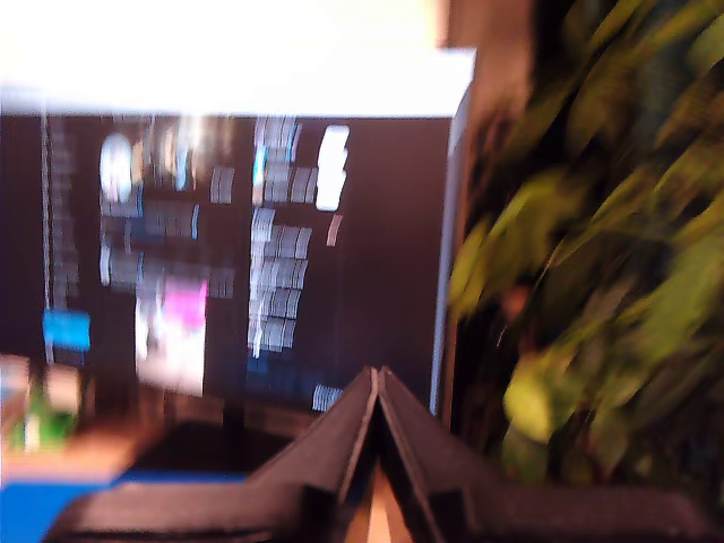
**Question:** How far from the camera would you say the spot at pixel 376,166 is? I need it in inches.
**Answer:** 18.2 in

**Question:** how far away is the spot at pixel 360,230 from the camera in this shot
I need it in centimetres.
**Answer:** 47.3 cm

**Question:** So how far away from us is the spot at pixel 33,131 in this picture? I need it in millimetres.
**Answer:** 560 mm

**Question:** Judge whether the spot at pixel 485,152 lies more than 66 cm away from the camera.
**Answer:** Nope

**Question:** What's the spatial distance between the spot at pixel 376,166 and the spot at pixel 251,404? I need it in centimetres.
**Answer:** 27.0 cm

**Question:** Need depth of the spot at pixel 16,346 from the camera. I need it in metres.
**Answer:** 0.601 m

